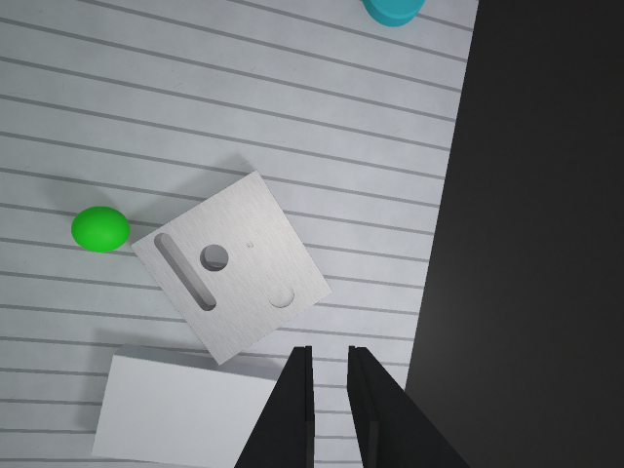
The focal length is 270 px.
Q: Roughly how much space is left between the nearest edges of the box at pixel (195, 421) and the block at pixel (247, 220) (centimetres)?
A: 0.5
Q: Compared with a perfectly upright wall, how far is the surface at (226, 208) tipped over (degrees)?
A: 90
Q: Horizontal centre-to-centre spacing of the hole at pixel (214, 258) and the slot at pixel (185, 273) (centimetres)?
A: 4.1
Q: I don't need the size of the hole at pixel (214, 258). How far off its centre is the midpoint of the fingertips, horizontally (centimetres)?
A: 9.8
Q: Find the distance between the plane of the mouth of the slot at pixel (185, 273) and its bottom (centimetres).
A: 2.2
